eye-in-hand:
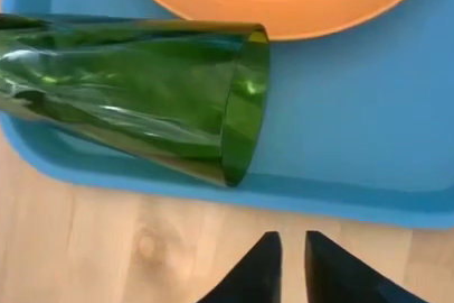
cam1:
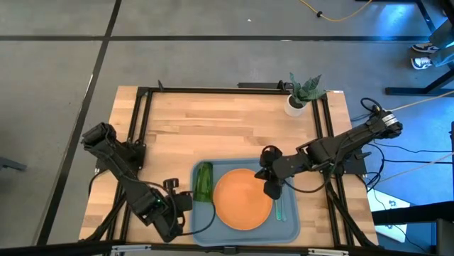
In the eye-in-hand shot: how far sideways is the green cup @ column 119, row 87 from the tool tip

Approximately 8.2 cm left.

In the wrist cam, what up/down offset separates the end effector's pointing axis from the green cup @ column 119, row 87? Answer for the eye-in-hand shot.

Nudge it 3.9 cm up.

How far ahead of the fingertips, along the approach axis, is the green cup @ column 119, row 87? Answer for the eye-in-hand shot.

About 10.1 cm, forward only.

